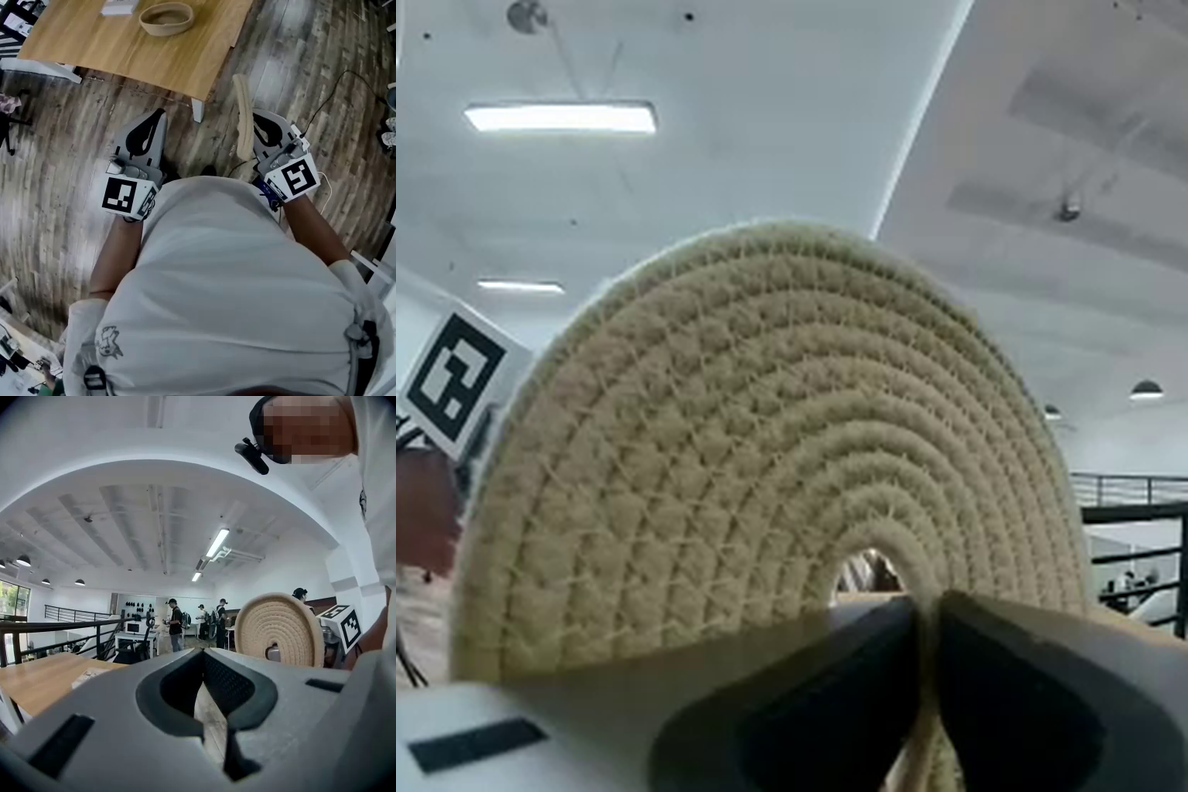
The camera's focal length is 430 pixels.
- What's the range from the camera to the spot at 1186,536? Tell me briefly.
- Roughly 4.7 ft.
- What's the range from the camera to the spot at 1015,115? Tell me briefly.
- Roughly 7.6 ft.
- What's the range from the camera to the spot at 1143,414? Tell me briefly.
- Roughly 18.5 ft.
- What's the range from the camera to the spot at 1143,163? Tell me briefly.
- Roughly 7.4 ft.
